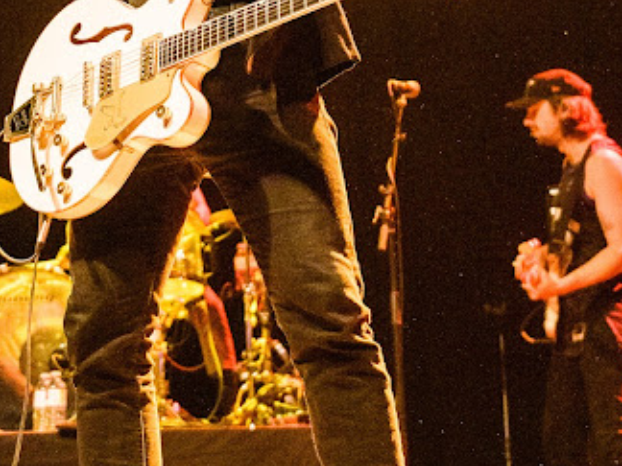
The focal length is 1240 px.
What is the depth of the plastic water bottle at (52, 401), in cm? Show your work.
Opposite edges: (51, 370), (51, 432)
Physical size: about 29.0 cm
Apparent size = 432 - 370 = 62 px
Depth = focal length * physical size / apparent size = 1240 * 29.0 / 62 = 580.0 cm
